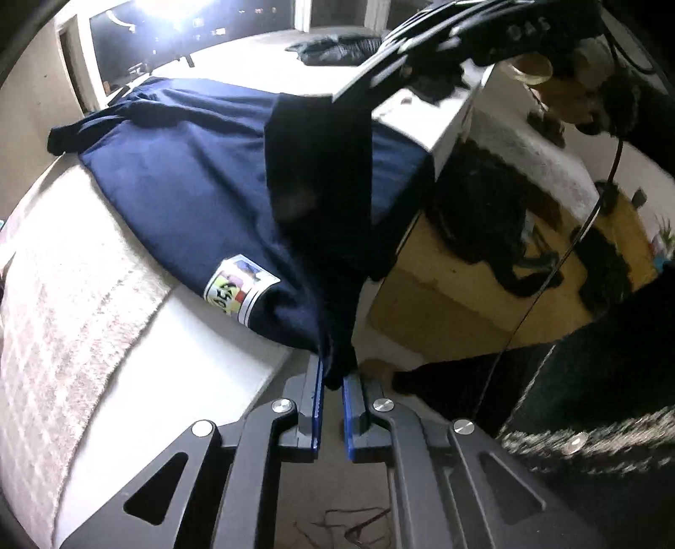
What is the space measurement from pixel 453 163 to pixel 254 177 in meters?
0.887

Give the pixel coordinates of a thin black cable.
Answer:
(561, 261)

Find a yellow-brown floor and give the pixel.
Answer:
(443,304)

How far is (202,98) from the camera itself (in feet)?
0.785

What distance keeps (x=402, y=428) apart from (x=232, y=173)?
20.6 centimetres

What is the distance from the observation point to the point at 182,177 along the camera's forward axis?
0.188 metres

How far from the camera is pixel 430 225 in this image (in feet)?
2.541

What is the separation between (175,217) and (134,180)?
97 millimetres

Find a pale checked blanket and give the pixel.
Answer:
[63, 320]

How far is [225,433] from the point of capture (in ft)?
0.218

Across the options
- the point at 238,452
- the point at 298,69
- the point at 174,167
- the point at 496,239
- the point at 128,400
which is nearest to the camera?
the point at 238,452

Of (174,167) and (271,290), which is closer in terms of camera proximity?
(271,290)

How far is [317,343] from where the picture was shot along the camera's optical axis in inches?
4.87

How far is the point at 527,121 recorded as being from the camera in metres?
0.789

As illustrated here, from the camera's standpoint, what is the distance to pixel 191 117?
0.744 ft

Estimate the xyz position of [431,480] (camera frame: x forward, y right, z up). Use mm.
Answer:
(45, 23, -46)

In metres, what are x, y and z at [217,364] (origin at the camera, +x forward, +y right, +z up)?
(0.131, -0.066, -0.045)

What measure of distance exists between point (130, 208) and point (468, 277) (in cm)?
79.9

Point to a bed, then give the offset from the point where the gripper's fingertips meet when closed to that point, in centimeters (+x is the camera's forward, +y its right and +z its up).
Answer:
(177,338), offset (0.4, -9.5, 0.3)

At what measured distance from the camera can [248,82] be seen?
32.0 cm

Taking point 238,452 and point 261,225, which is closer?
point 238,452
